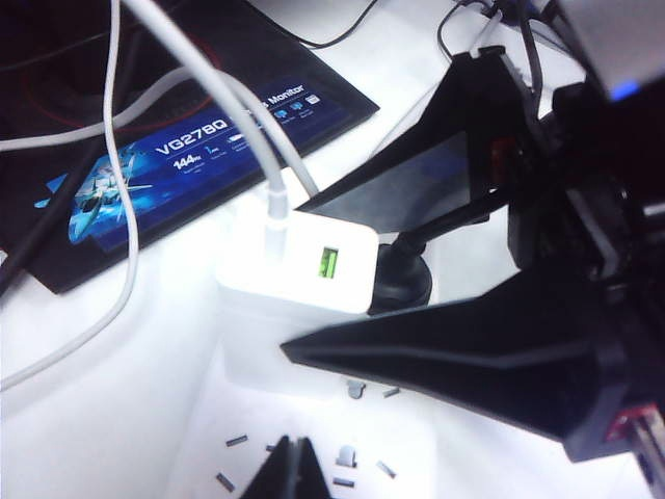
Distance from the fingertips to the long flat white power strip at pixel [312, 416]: 10.8 centimeters.
